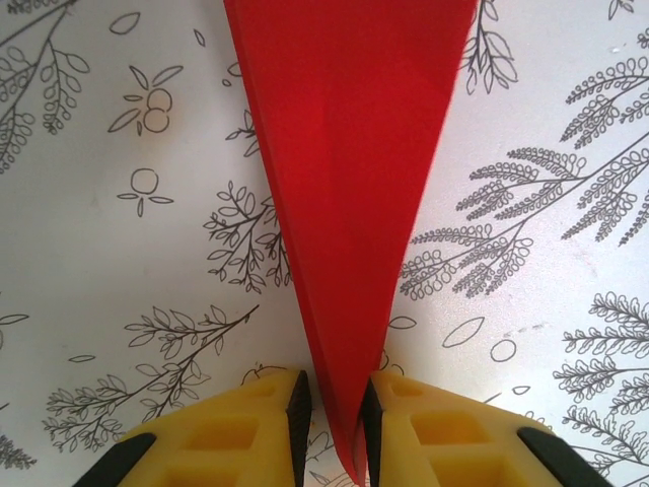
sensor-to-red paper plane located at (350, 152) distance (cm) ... 8.1
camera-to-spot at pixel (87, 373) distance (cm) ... 9.1
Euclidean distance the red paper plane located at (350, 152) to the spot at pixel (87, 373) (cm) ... 7.8
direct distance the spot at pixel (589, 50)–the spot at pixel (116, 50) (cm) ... 9.7
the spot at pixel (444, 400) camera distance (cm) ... 7.3
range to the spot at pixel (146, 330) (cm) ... 9.0
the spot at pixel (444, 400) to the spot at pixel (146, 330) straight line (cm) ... 6.6
